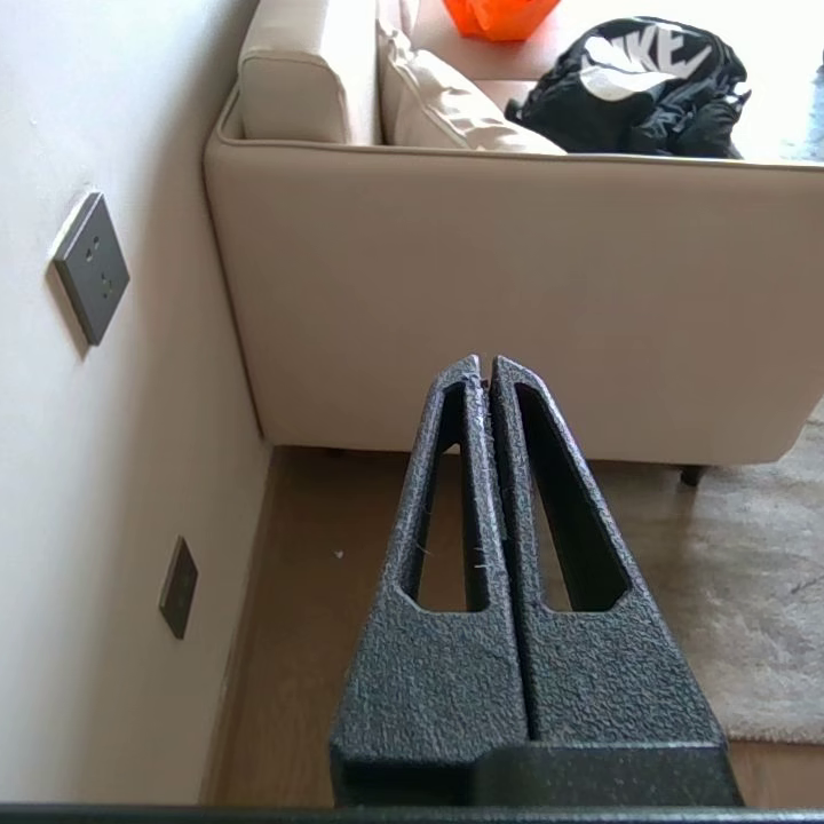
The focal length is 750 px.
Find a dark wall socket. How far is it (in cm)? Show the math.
Pixel: (179, 587)
Opposite edges: (169, 627), (188, 550)
Size in the image = √((188 − 169)² + (627 − 550)²) = 79 px
Physical size ≈ 8.5 cm
Distance = focal length × physical size ÷ size in the image = 750 × 8.5 ÷ 79 = 80.7 cm
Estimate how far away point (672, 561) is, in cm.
124.4
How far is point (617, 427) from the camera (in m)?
1.13
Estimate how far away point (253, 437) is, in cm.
114.7
